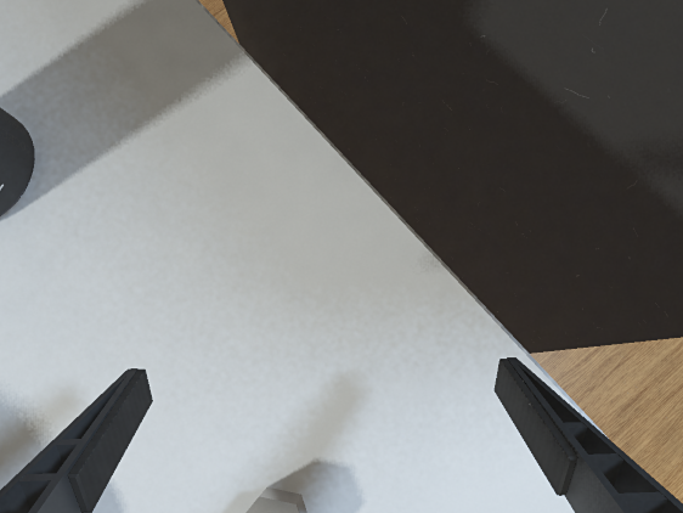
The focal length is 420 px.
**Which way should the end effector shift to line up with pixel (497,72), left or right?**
right

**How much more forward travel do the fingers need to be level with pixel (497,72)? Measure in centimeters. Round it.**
27 cm

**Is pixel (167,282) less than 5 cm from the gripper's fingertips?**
no

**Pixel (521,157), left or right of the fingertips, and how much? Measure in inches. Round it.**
right 7 in

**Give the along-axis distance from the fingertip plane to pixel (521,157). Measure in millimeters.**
287 mm

